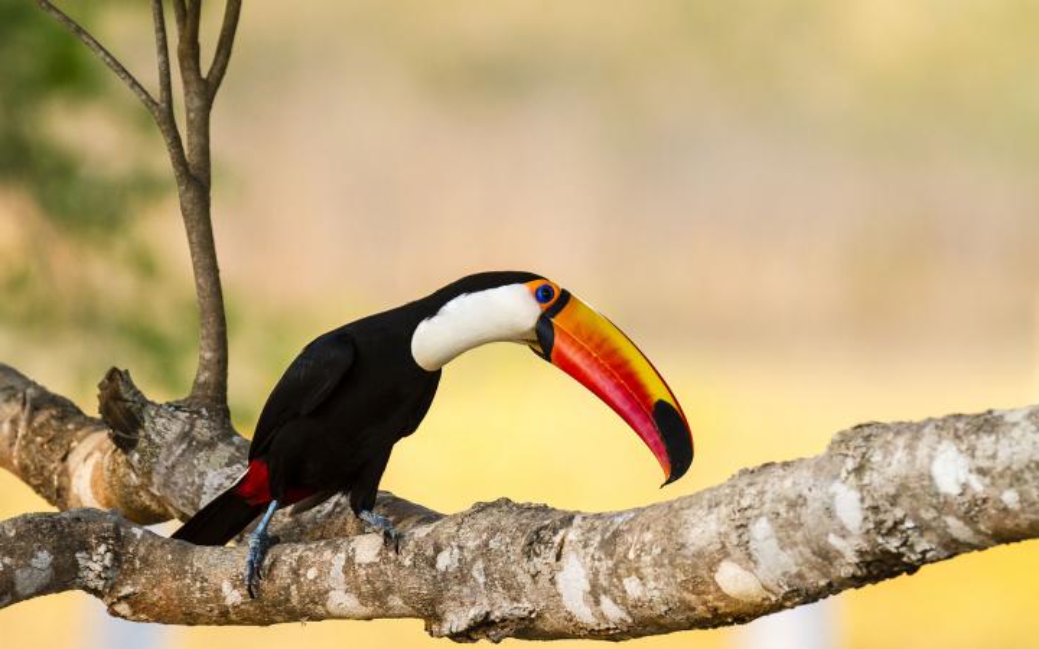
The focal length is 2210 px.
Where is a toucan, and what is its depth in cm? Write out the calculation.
Pixel: (399, 393)
Opposite edges: (173, 535), (619, 332)
Size in the image = sqrt((619 - 173)^2 + (535 - 332)^2) = 490 px
Physical size ≈ 45.0 cm
Depth = focal length * physical size / size in the image = 2210 * 45.0 / 490 = 203.0 cm
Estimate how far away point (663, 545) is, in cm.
164.6
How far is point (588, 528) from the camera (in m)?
1.722
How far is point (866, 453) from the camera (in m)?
1.536
